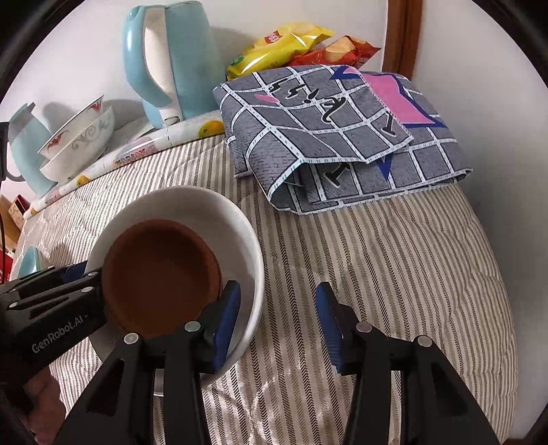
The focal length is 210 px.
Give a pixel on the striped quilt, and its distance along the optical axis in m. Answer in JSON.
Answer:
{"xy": [393, 274], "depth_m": 0.146}

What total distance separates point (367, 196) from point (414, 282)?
89 mm

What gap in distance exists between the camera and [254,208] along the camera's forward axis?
0.603 feet

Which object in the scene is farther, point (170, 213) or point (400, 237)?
point (400, 237)

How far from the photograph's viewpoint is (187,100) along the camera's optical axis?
0.23 meters

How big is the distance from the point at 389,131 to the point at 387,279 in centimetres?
15.0

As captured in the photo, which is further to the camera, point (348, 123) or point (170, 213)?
point (348, 123)

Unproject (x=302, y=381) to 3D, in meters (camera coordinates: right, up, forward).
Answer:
(0.016, -0.097, 0.114)

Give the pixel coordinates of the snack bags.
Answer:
(284, 44)

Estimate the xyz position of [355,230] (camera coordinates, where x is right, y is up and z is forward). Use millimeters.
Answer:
(64, 3, 166)

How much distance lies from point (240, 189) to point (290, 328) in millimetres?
132

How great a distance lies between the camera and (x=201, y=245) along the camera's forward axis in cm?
11.9

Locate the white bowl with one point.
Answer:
(239, 239)

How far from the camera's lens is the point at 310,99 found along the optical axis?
0.621 feet

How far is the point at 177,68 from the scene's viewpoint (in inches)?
7.35

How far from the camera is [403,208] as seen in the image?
176 millimetres

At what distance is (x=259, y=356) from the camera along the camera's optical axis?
0.12 m

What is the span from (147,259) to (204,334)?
0.229 feet

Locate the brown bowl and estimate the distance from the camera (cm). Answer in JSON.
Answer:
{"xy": [157, 274], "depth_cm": 11.3}

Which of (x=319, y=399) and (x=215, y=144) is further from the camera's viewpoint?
(x=215, y=144)

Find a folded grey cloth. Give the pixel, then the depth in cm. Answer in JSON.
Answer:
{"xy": [342, 137], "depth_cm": 17.8}

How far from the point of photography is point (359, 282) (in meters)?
0.14
